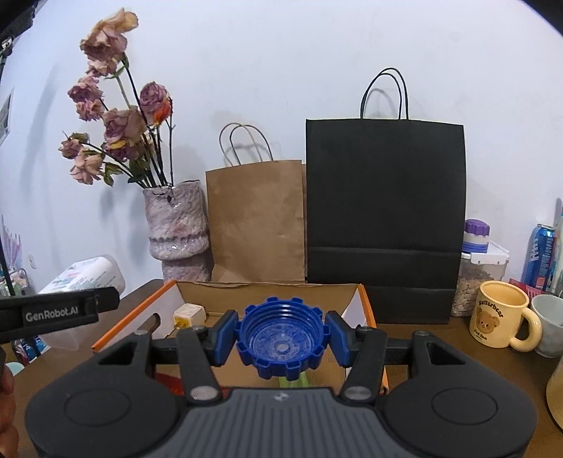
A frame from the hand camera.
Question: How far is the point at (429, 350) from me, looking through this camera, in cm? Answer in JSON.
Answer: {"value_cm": 7.9}

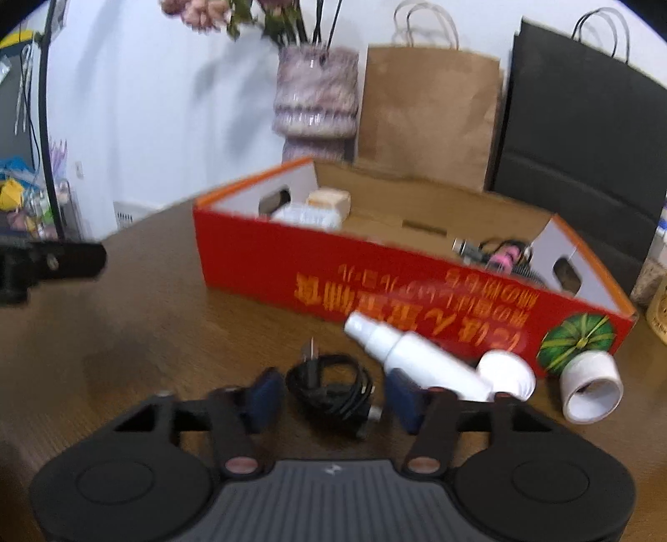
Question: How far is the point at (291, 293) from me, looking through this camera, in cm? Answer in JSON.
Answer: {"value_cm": 21.5}

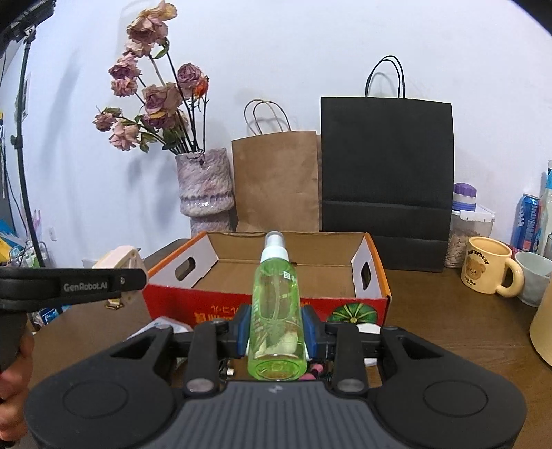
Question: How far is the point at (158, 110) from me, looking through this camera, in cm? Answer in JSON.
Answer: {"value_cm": 40.5}

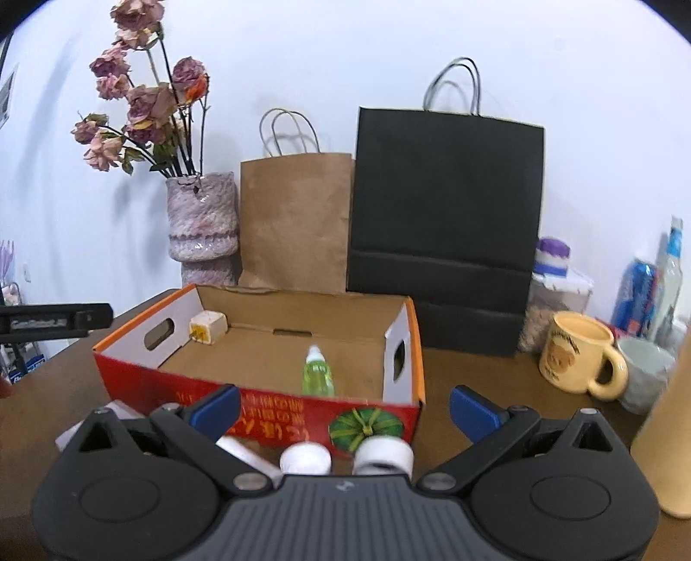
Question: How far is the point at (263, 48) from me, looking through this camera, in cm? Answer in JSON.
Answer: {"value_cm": 43.4}

